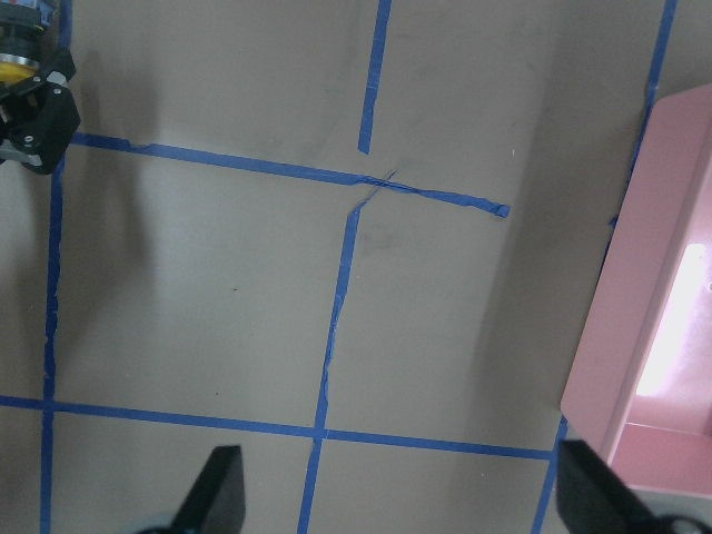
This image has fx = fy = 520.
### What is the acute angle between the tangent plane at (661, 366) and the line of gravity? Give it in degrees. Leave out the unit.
89

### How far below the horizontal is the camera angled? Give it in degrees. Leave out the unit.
77

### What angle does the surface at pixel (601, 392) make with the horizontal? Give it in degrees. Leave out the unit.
86

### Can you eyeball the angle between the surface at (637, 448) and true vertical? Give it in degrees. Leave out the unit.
11

